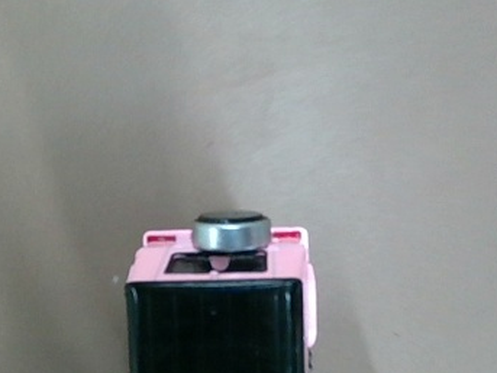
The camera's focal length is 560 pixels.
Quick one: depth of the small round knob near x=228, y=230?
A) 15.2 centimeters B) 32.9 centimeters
A)
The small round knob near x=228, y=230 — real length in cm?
2.1 centimeters
